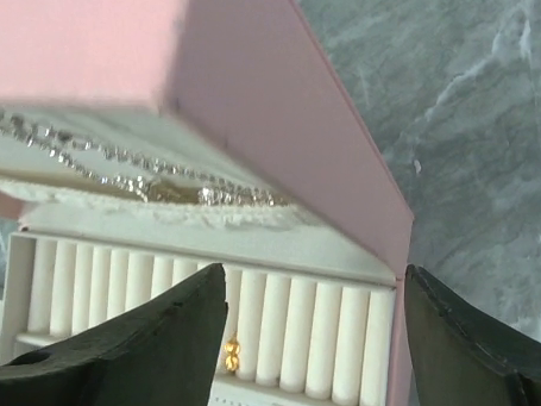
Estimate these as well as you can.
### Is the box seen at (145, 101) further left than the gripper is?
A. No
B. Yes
B

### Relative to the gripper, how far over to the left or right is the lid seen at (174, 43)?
1.0 cm left.

